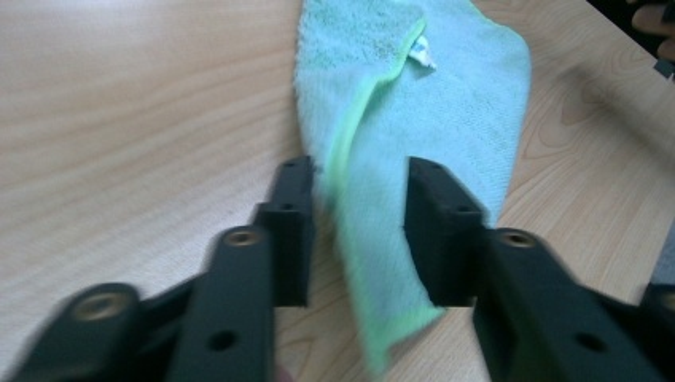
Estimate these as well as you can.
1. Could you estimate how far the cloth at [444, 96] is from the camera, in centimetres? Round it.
About 21 centimetres from the camera.
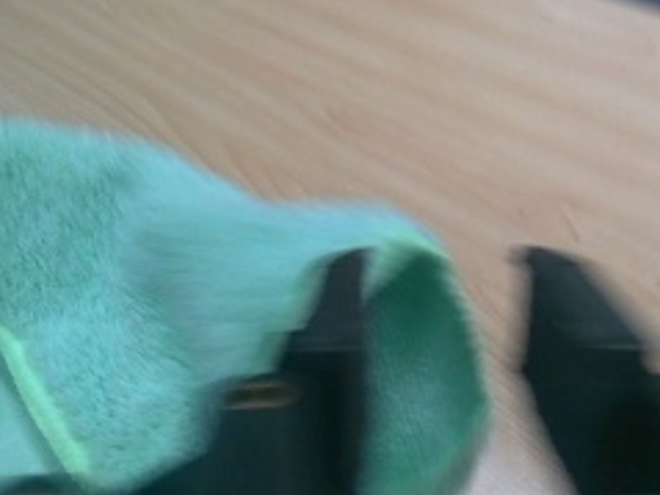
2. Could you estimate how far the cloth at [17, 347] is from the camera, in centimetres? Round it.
About 17 centimetres from the camera.
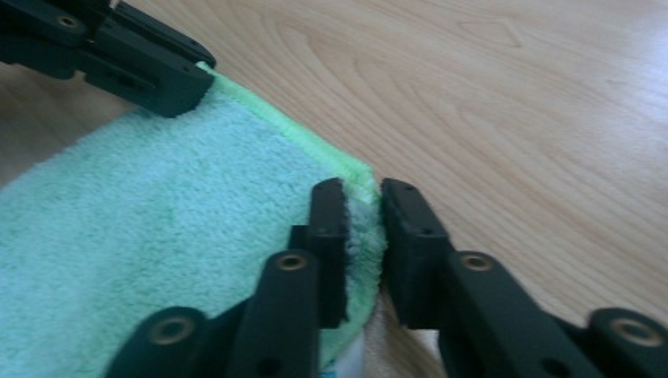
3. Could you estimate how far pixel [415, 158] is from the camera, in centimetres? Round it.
About 13 centimetres from the camera.
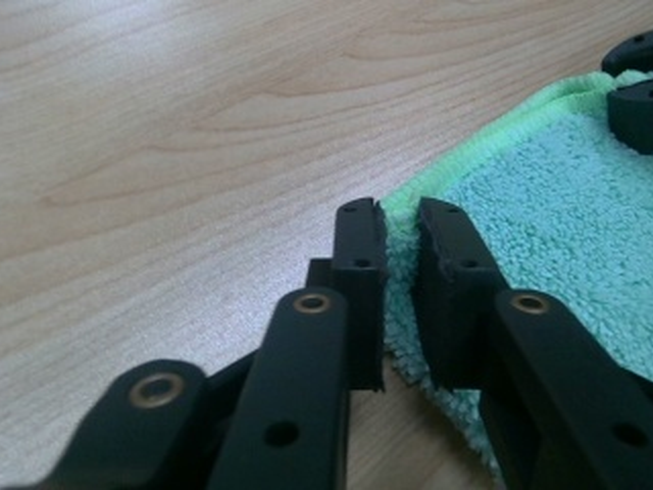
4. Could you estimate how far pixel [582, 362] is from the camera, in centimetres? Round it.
About 6 centimetres from the camera.
